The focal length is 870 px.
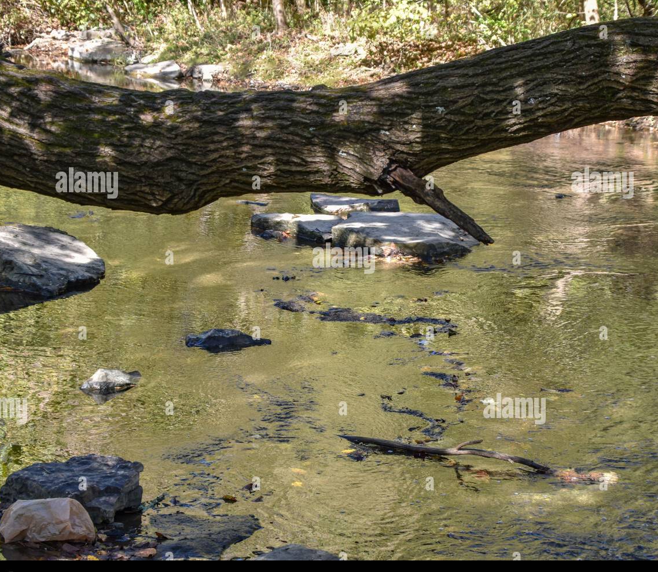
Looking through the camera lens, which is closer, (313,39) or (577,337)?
(577,337)

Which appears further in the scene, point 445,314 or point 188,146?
point 445,314

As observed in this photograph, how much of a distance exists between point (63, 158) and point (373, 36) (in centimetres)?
2159

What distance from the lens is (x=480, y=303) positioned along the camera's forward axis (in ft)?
26.0

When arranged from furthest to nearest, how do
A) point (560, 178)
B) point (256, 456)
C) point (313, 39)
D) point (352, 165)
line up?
1. point (313, 39)
2. point (560, 178)
3. point (256, 456)
4. point (352, 165)

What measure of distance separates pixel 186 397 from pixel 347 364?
4.10 ft

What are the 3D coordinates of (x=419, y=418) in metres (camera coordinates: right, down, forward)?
(0.59, 0.86, 5.65)

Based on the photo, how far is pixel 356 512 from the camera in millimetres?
4550

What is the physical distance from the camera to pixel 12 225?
8946mm

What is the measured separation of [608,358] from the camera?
21.8 ft

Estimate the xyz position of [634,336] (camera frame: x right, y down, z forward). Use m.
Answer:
(2.49, 0.41, 7.07)

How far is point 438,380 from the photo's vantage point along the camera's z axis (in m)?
6.26

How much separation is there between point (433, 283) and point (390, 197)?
3551mm

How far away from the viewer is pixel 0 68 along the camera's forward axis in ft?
12.1

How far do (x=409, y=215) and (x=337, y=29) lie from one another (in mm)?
19723

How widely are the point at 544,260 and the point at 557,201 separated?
10.6 ft

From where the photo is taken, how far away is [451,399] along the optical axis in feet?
19.5

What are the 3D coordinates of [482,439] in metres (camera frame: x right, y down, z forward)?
(0.95, 0.94, 5.34)

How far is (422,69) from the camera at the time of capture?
3.66 meters

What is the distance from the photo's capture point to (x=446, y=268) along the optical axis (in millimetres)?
8988

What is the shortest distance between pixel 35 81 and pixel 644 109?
2493 millimetres

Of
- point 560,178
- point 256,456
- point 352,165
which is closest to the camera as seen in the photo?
point 352,165

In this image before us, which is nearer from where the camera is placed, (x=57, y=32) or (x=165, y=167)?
(x=165, y=167)
